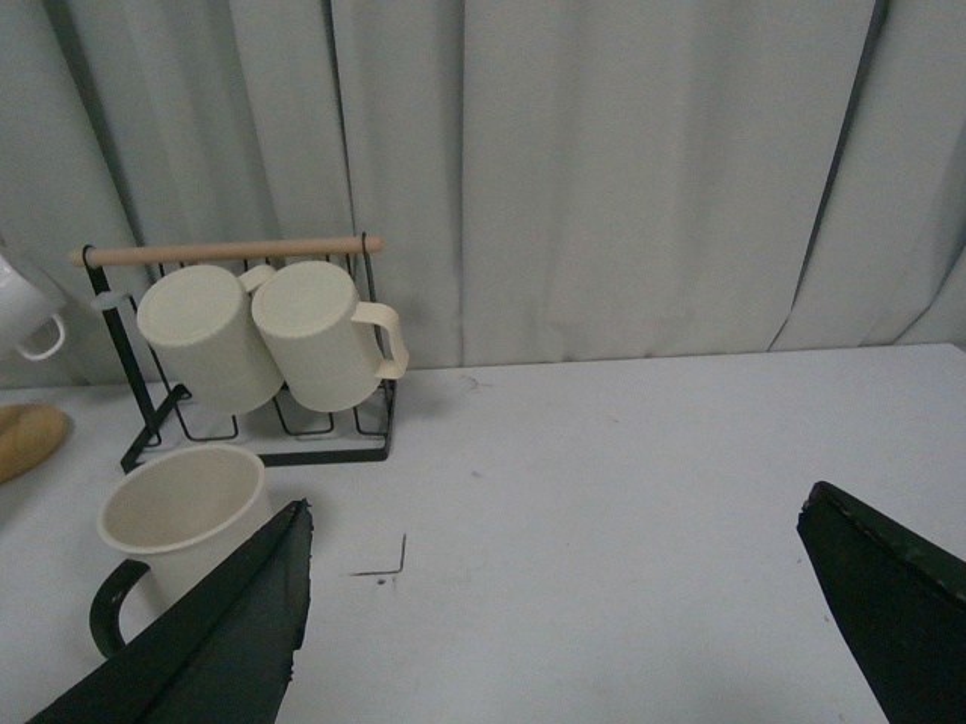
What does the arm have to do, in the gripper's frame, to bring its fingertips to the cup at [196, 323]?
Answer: 20.9 centimeters to the left; 11.2 centimeters down; 30.1 centimeters forward.
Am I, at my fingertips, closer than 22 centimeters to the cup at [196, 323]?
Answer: No.
